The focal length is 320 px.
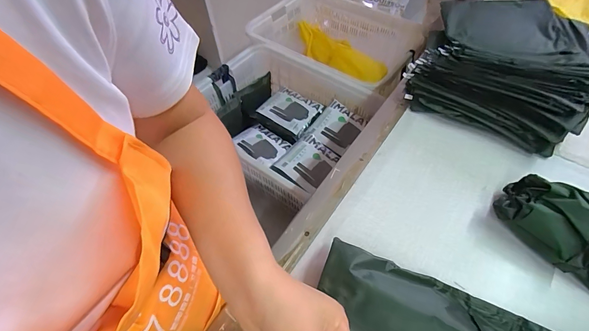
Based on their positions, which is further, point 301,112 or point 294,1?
point 294,1

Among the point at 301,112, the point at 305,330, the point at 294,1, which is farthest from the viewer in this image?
the point at 294,1

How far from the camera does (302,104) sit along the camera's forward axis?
145.5 centimetres

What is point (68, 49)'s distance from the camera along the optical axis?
0.172 metres

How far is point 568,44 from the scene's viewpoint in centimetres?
68.4

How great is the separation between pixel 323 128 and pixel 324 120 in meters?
0.048

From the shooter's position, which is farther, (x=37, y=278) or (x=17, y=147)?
(x=37, y=278)

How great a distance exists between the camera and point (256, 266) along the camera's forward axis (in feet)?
0.809

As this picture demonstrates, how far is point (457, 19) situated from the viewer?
2.520 ft

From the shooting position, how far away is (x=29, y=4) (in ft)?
0.504

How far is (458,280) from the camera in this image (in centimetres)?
45.9

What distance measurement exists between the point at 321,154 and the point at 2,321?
110.9 cm

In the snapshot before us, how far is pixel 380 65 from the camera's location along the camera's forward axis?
157.6 centimetres

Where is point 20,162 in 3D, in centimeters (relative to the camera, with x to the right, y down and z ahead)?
(-13.7, -0.1, 16.3)

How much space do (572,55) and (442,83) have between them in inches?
11.74

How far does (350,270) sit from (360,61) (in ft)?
4.593

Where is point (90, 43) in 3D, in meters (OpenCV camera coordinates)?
(-0.115, -0.069, 0.183)

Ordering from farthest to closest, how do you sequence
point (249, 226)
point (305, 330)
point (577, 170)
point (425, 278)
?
1. point (577, 170)
2. point (425, 278)
3. point (249, 226)
4. point (305, 330)

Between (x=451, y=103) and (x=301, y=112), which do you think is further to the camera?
(x=301, y=112)

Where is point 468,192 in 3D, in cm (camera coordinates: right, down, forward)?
(31.0, 4.8, 55.1)

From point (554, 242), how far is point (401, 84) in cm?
42.3

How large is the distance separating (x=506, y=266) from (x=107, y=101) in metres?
0.552

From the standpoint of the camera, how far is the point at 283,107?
4.793 feet
